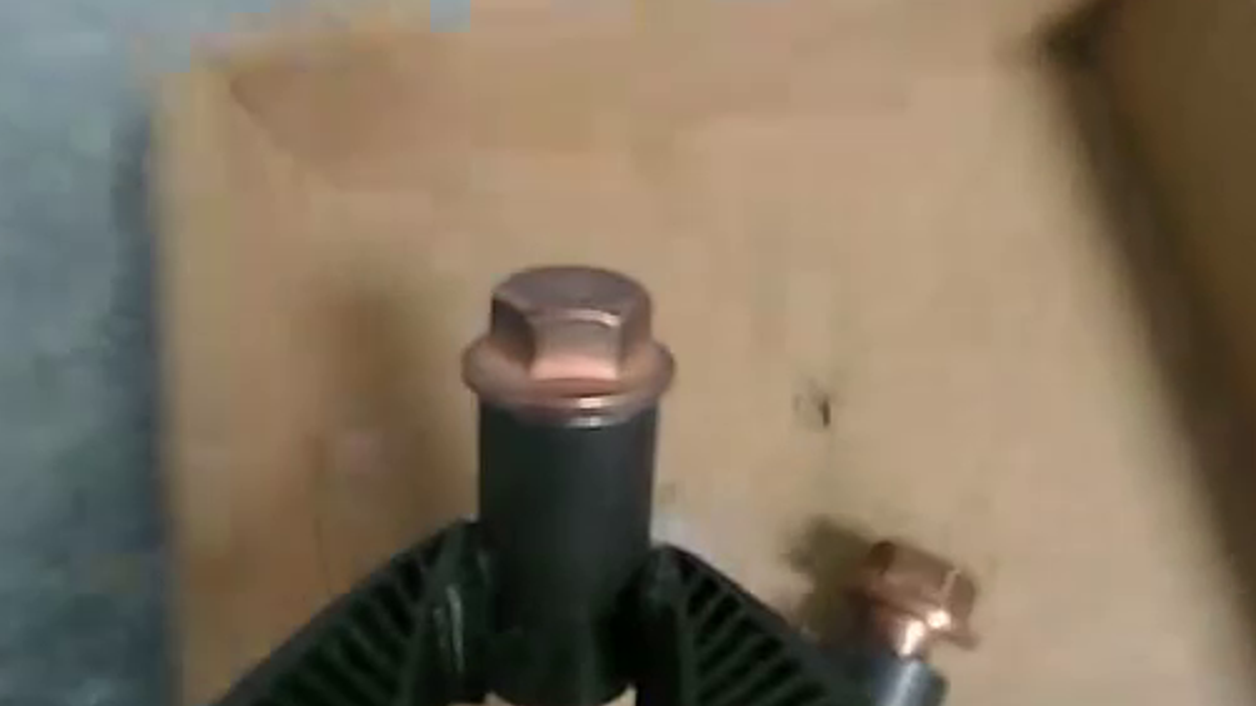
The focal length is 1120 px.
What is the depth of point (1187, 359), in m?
0.185
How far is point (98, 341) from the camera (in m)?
0.200
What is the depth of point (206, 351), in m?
0.152
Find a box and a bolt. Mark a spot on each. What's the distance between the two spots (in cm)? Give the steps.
Box: pixel (987, 196), depth ≈ 19.8 cm
Bolt: pixel (921, 597), depth ≈ 15.9 cm
Offset across the image ≈ 6.6 cm
Depth offset = 19.8 - 15.9 = 3.9 cm
Straight-line distance = √(offset across the image² + depth offset²) = √(6.6² + 3.9²) = 7.7 cm
